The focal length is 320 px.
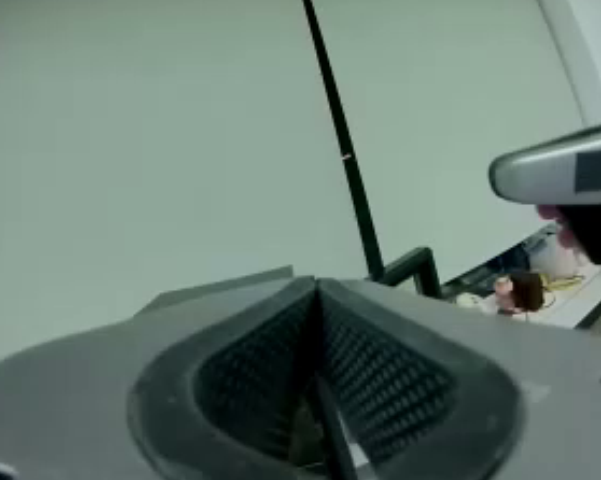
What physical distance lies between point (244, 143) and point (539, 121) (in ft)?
5.72

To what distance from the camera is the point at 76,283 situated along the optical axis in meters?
1.21

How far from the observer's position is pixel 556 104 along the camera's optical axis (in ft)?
5.36

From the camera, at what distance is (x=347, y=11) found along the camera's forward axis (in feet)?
4.14

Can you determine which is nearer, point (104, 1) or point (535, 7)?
point (104, 1)

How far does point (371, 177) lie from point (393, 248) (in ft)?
1.10

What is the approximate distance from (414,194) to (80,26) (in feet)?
5.57

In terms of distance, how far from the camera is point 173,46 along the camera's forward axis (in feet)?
3.77

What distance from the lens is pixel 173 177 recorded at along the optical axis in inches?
48.76

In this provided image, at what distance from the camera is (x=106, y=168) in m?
1.18

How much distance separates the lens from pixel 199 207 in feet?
4.20

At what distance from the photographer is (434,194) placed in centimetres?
148.6

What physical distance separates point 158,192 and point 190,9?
814 millimetres

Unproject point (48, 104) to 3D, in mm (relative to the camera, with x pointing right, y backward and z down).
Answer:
(-1057, -1077, -474)

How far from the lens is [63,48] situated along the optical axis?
3.431ft

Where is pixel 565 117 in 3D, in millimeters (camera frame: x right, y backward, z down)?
(1755, -1664, -669)

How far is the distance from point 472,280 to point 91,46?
7.306 feet

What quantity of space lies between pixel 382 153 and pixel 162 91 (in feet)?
3.26

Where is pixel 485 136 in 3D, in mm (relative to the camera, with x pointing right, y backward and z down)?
(991, -1519, -492)

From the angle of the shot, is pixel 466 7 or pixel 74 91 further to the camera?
pixel 466 7

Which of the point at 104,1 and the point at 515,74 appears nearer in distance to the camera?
the point at 104,1
